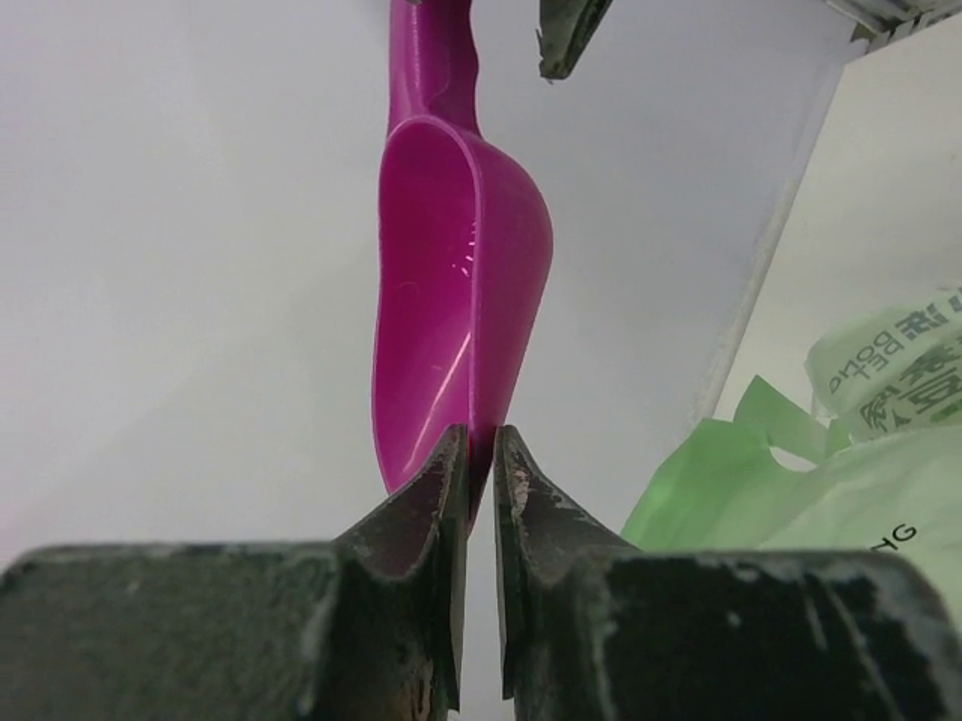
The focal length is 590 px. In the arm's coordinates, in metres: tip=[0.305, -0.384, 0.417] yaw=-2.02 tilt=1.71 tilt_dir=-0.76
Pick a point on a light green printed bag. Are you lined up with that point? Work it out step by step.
Light green printed bag: at (880, 491)
Where the gripper would land if it went straight down: right of the image
Gap right in the image ~ 0.015 m (measured parallel to the ground, though from here the point appears left of the landing spot)
Gap up in the image ~ 0.024 m
Image right, in the arm's axes = (cos(yaw), sin(yaw)) = (cos(-2.02), sin(-2.02)) = (-0.434, -0.901)
Image up, in the arm's axes = (-sin(yaw), cos(yaw)) = (0.901, -0.434)
Move = gap right * image right + gap up * image up = 0.015 * (-0.434, -0.901) + 0.024 * (0.901, -0.434) = (0.015, -0.024) m
Target = tip + move = (0.305, -0.384) + (0.015, -0.024) = (0.320, -0.408) m
Length of the move = sqrt(0.015**2 + (-0.024)**2) = 0.028 m
Lined up (within 0.02 m)? 0.028 >= 0.02, so no
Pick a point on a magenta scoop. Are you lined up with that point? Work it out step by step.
Magenta scoop: at (436, 376)
Where the gripper would land if it went straight down: right of the image
Gap right in the image ~ -0.010 m
Gap up in the image ~ 0.036 m
Image right, in the arm's axes = (cos(yaw), sin(yaw)) = (cos(-2.02), sin(-2.02)) = (-0.434, -0.901)
Image up, in the arm's axes = (-sin(yaw), cos(yaw)) = (0.901, -0.434)
Move = gap right * image right + gap up * image up = -0.010 * (-0.434, -0.901) + 0.036 * (0.901, -0.434) = (0.037, -0.007) m
Target = tip + move = (0.305, -0.384) + (0.037, -0.007) = (0.342, -0.391) m
Length of the move = sqrt(0.037**2 + (-0.007)**2) = 0.038 m
Lined up (within 0.02 m)? 0.038 >= 0.02, so no
